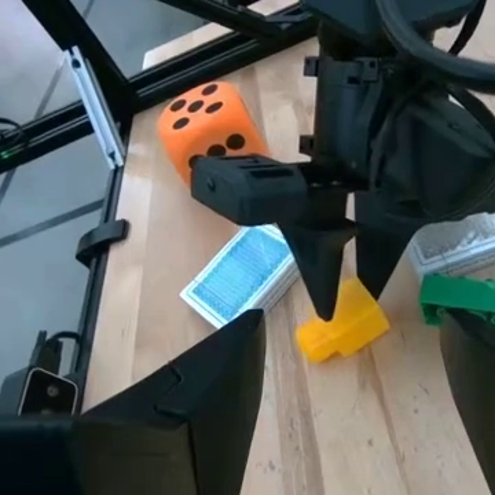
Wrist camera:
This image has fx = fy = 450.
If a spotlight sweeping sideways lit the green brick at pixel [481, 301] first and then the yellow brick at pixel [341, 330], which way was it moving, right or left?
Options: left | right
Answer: left
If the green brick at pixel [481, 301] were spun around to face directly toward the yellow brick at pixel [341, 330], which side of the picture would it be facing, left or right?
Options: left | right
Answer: left
